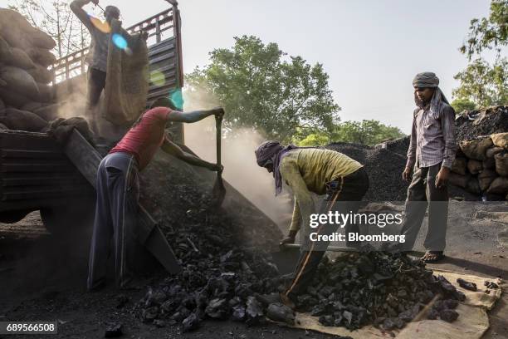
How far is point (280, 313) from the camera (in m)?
2.33
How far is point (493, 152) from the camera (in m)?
6.55
